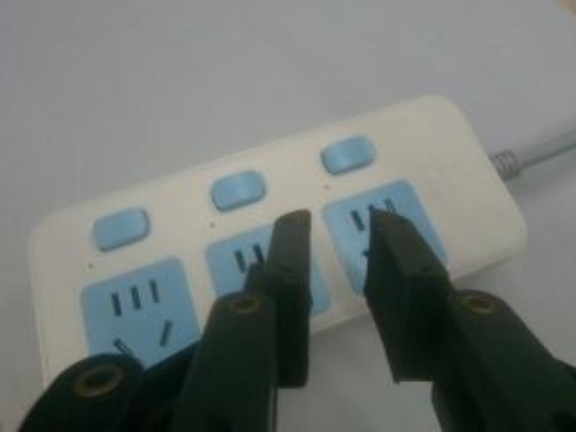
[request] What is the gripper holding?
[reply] Nothing
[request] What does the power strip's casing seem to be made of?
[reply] Plastic
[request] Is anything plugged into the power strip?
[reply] No
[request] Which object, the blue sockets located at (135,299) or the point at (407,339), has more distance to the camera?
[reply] the blue sockets located at (135,299)
